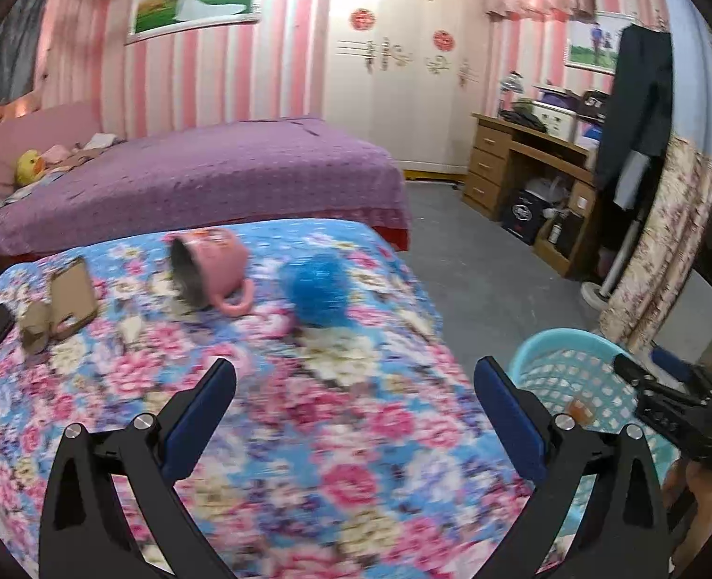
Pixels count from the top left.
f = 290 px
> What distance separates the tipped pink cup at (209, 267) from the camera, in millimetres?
Somewhere near 242 millimetres.
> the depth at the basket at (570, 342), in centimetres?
27.7 centimetres.
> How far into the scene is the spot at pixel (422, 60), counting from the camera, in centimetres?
The depth is 184.2 centimetres.
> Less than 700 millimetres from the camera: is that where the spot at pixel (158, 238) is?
Yes
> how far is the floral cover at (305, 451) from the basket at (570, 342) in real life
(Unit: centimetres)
About 31.1 centimetres.
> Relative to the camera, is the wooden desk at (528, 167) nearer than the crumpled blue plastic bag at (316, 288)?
No
